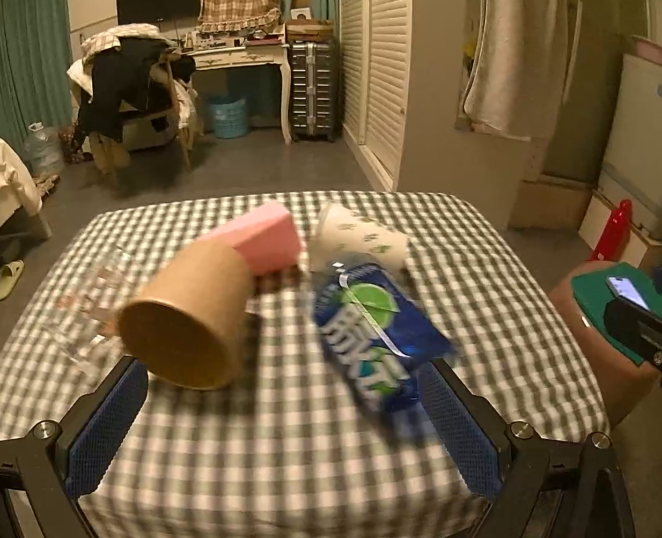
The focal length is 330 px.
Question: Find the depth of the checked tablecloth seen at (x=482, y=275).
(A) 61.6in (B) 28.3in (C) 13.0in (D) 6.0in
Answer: C

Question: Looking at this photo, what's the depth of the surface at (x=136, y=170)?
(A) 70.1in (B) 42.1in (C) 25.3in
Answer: A

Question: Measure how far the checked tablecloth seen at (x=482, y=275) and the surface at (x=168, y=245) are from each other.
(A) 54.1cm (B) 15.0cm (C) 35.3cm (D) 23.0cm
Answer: C

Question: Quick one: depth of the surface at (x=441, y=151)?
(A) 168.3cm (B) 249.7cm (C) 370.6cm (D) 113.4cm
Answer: D

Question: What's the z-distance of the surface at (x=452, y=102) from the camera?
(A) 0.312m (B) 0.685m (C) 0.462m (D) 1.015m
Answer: D

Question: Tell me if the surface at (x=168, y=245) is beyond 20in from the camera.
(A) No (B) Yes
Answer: A

